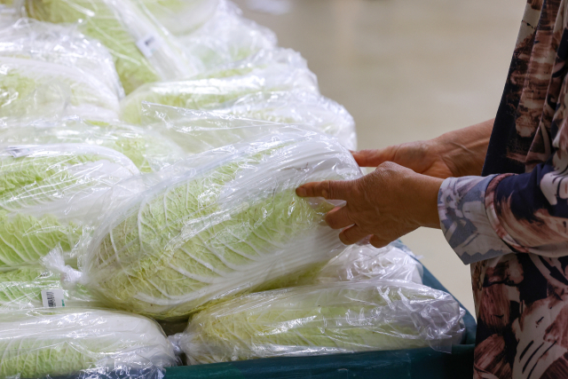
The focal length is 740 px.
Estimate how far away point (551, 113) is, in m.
0.743
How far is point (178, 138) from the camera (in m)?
1.033
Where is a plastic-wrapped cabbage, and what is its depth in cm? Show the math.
Location: (322, 320)
Endpoints: (170, 339), (461, 310)
Size in the image = √((461 - 170)² + (339 - 310)²) = 292 px
True size ≈ 33.0 cm
Depth = focal length · true size / size in the image = 740 · 33.0 / 292 = 83.6 cm
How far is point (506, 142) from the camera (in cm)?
79.7
